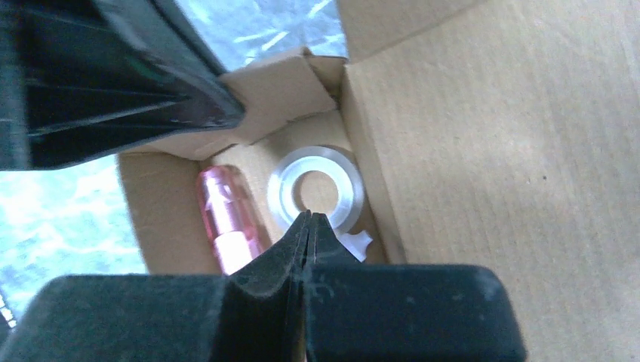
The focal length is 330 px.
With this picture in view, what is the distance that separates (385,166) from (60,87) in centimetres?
10.0

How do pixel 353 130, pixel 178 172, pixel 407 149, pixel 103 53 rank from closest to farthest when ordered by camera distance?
pixel 103 53
pixel 407 149
pixel 353 130
pixel 178 172

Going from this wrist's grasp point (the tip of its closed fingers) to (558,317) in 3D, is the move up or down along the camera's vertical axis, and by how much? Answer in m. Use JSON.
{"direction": "down", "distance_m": 0.026}

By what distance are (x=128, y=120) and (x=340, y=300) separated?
0.381 feet

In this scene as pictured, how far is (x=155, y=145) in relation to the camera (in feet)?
0.508

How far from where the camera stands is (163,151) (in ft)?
0.544

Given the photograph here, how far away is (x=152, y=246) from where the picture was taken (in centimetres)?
15.6

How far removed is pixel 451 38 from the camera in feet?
0.343

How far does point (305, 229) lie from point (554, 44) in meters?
0.098

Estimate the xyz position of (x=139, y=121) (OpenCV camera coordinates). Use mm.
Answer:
(-68, -21, 119)

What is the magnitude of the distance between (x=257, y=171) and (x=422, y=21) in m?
0.115

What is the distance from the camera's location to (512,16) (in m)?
0.100

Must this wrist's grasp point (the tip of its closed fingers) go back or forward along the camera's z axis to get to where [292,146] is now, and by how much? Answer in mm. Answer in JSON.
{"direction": "forward", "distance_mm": 28}

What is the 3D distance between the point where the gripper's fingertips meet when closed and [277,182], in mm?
41

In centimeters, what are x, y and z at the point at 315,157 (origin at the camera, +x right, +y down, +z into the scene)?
(-0.5, -1.1, 17.3)

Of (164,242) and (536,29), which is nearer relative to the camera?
(536,29)

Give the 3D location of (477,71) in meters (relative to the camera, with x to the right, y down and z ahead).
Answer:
(0.048, -0.035, 0.104)

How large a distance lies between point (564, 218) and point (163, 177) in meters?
0.172

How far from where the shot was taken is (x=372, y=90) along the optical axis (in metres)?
0.114

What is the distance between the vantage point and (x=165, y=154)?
16.9cm

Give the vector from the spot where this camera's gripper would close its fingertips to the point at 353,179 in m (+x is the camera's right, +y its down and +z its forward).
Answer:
(0.020, -0.018, 0.015)

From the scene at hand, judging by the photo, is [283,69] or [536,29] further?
[283,69]

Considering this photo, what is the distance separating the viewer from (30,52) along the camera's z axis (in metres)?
0.076

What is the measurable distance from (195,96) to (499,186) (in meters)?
0.108

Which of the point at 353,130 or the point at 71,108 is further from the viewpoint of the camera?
the point at 353,130

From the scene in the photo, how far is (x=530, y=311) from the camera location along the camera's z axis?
107 millimetres

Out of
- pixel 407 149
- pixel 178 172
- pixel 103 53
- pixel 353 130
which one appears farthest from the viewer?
pixel 178 172
